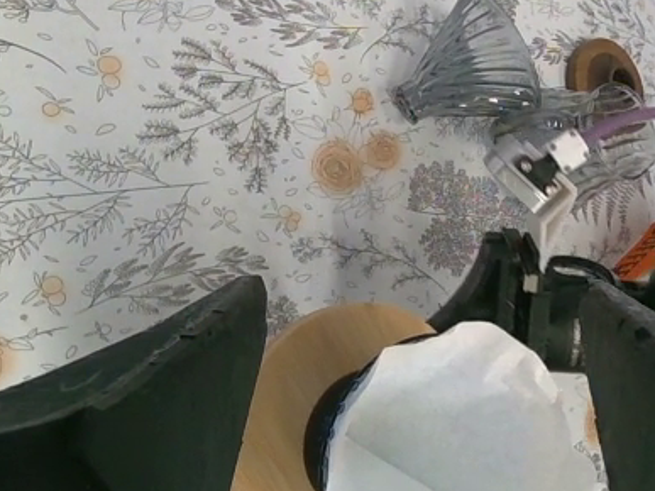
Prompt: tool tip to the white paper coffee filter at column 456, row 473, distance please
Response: It measures 8.4 centimetres.

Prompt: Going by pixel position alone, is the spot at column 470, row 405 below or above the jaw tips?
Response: The spot at column 470, row 405 appears below the jaw tips in the photo.

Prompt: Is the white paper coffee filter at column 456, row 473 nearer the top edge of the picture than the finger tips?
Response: No.

